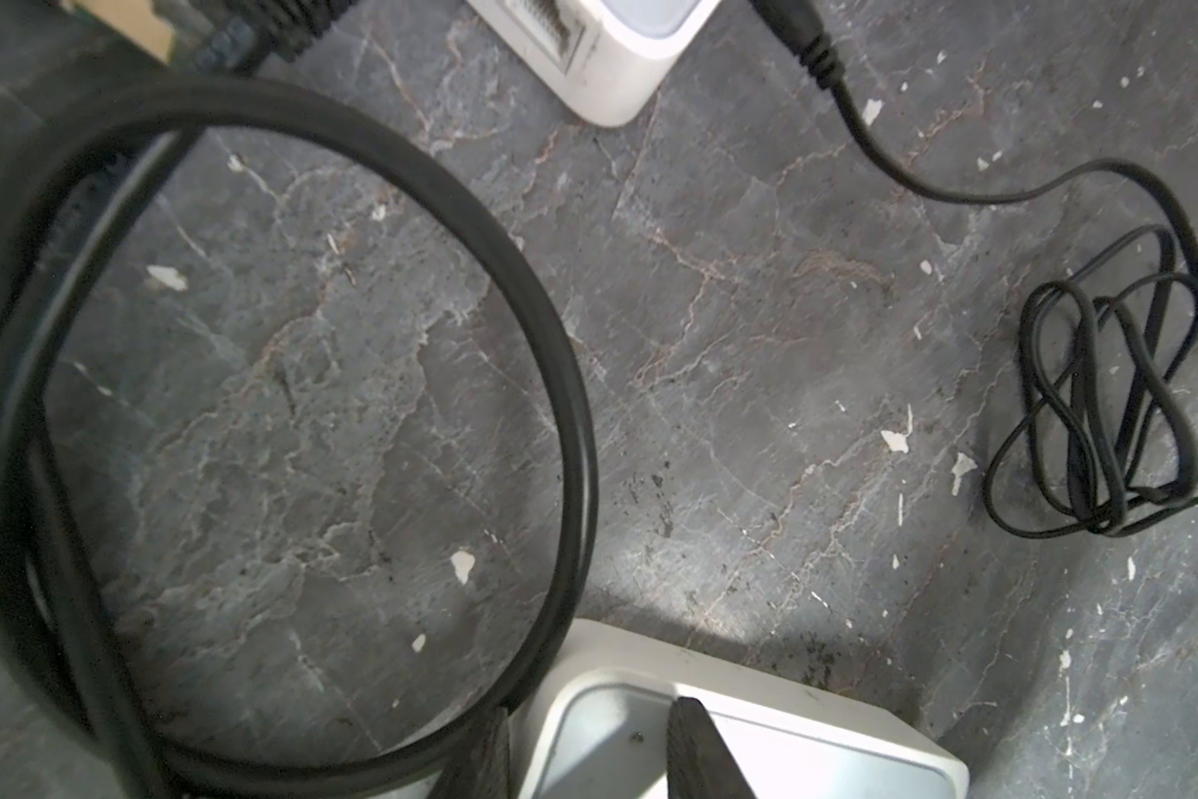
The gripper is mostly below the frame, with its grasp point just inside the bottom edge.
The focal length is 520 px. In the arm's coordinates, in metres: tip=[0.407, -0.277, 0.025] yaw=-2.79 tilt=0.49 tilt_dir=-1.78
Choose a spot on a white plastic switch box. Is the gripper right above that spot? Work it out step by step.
White plastic switch box: pixel (599, 50)
Going straight down, the gripper lands at: (584, 743)
Error right in the image ≈ 0.002 m
Error up in the image ≈ 0.111 m
Image right, in the arm's axes = (cos(yaw), sin(yaw)) = (cos(-2.79), sin(-2.79)) = (-0.939, -0.344)
Image up, in the arm's axes = (-sin(yaw), cos(yaw)) = (0.344, -0.939)
Move = error right × image right + error up × image up = 0.002 × (-0.939, -0.344) + 0.111 × (0.344, -0.939) = (0.036, -0.105) m
Target = tip + move = (0.407, -0.277) + (0.036, -0.105) = (0.443, -0.382) m
Distance to move = √(0.036² + (-0.105)²) = 0.111 m
Lined up (within 0.02 m)? 0.111 ≥ 0.02, so no
